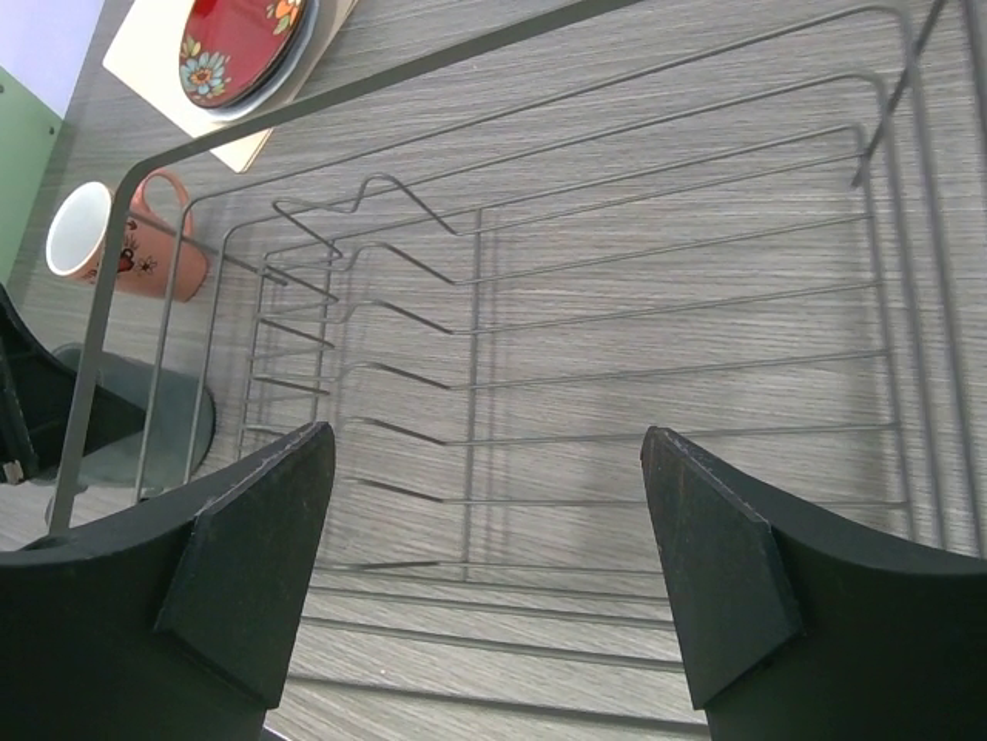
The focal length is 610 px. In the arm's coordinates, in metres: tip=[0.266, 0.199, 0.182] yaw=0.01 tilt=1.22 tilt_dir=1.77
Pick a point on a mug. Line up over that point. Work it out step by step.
Mug: pixel (77, 235)
Spot straight below the gripper: (647, 499)
Offset right in the picture ≈ -0.360 m
Offset up in the picture ≈ 0.186 m
Picture right, in the arm's axes = (cos(yaw), sin(yaw)) = (cos(0.01), sin(0.01)) = (1.000, 0.010)
Picture up, in the arm's axes = (-sin(yaw), cos(yaw)) = (-0.010, 1.000)
Move = offset right × picture right + offset up × picture up = -0.360 × (1.000, 0.010) + 0.186 × (-0.010, 1.000) = (-0.362, 0.182) m
New position = tip + move = (0.266, 0.199) + (-0.362, 0.182) = (-0.096, 0.381) m
Length of the move = √((-0.362)² + 0.182²) = 0.405 m
Lined up before the move (within 0.02 m)? 0.405 ≥ 0.02, so no
